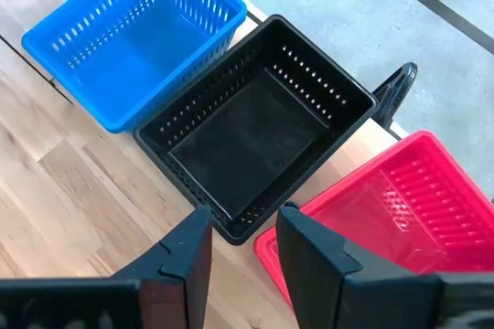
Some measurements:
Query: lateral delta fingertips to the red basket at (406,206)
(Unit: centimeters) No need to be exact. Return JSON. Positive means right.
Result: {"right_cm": 17}
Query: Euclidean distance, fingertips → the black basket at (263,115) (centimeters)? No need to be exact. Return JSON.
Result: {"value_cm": 21}
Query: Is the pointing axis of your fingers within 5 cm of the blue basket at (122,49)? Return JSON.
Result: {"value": false}
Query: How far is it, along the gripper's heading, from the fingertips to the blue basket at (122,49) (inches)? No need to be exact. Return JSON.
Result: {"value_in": 10}
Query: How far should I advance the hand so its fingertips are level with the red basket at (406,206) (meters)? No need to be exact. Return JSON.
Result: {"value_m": 0.16}
